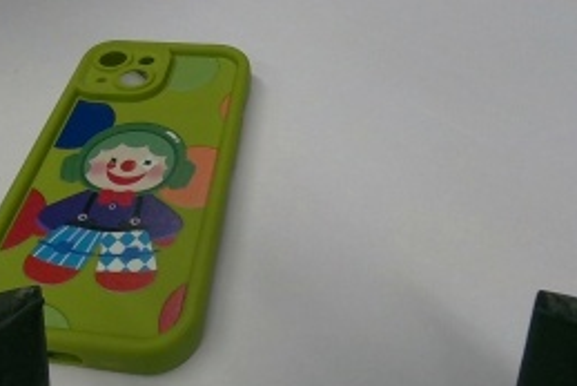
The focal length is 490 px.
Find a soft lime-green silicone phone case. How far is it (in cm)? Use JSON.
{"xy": [103, 233], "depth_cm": 15.7}
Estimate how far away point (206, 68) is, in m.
0.209
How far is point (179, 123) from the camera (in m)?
0.188
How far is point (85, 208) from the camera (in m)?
0.164
